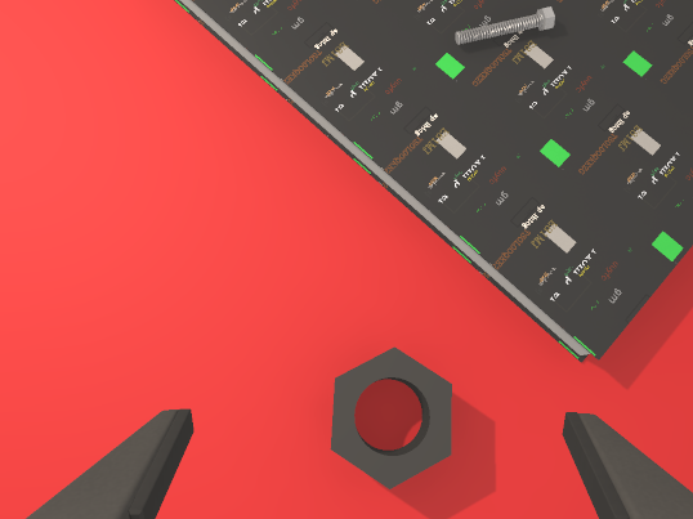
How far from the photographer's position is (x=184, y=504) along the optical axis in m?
0.201

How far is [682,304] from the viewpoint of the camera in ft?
0.709

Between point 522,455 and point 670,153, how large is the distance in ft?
0.408

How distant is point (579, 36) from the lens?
0.736 feet

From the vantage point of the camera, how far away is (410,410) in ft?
0.681

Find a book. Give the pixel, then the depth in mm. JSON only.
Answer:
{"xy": [518, 117], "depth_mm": 216}

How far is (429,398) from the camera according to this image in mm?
189

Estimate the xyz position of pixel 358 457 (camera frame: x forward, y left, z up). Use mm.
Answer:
(185, -4, -63)

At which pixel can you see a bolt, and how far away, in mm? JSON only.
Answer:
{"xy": [509, 26], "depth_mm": 219}

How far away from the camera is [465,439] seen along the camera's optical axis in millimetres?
205

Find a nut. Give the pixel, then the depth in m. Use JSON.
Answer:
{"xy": [428, 433], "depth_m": 0.186}

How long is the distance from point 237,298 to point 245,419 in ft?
0.143

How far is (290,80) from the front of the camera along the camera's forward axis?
0.220m

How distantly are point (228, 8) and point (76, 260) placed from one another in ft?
0.371

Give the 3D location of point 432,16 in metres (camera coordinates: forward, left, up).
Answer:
(0.227, -0.034, 0.096)

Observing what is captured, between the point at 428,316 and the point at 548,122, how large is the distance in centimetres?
8.6

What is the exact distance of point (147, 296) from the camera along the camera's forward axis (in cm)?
21.7
